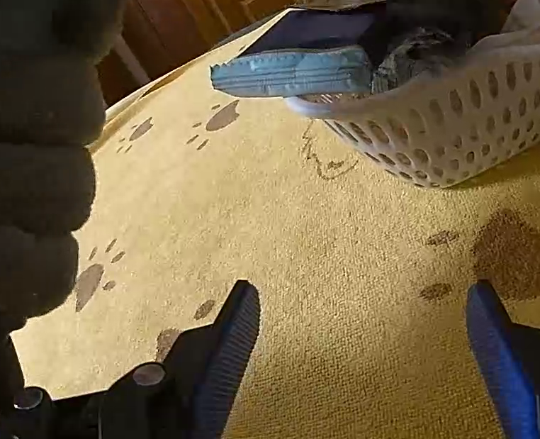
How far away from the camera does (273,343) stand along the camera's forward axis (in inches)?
7.19

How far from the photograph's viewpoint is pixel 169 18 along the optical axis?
4.503ft

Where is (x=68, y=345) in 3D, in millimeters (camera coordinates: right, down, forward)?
(-146, 89, 278)

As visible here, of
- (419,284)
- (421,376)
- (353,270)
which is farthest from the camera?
(353,270)

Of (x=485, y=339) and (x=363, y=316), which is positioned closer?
(x=485, y=339)

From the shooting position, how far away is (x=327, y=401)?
0.489ft

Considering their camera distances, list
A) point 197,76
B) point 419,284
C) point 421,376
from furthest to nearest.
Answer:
point 197,76 > point 419,284 > point 421,376

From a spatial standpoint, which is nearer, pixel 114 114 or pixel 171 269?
pixel 171 269

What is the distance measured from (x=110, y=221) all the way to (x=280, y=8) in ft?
3.928

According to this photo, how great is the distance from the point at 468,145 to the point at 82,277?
0.303m

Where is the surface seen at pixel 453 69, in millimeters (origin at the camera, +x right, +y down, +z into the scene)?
(53, -44, 113)

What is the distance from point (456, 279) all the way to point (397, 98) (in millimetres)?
73

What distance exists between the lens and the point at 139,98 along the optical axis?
587mm

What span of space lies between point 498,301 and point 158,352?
0.575 ft

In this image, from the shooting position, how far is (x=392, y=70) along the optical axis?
5.20 inches

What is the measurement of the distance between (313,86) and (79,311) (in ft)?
0.817

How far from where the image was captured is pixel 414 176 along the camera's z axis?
0.169m

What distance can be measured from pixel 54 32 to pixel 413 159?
0.415 ft

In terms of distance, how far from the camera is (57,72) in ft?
0.293

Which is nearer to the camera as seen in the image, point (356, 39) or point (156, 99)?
point (356, 39)

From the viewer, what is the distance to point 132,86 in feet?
4.825

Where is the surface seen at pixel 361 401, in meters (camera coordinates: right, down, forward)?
(0.029, 0.065, 0.142)

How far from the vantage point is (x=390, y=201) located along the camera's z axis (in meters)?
0.198
